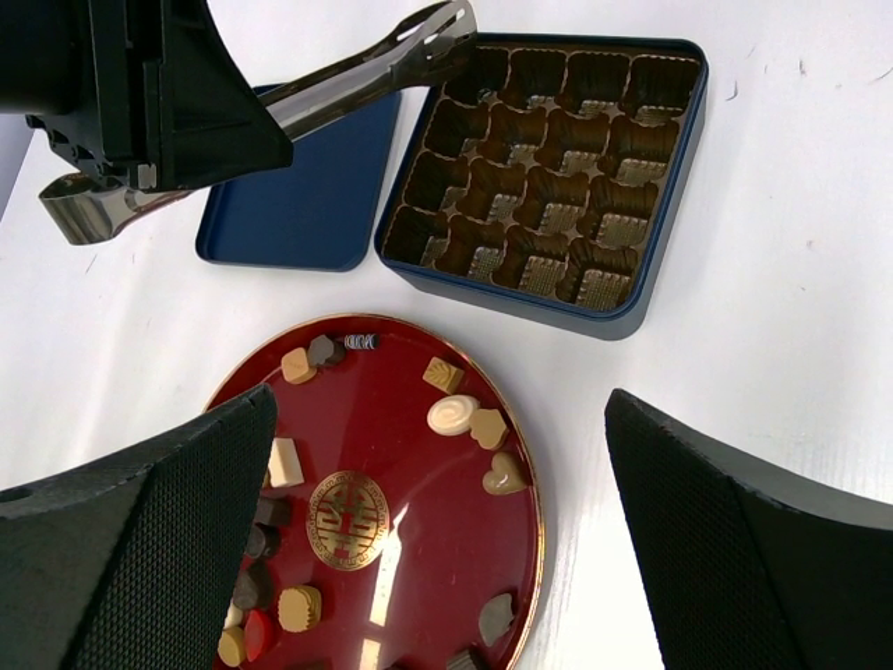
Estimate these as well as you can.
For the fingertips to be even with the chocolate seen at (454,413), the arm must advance 12 cm.
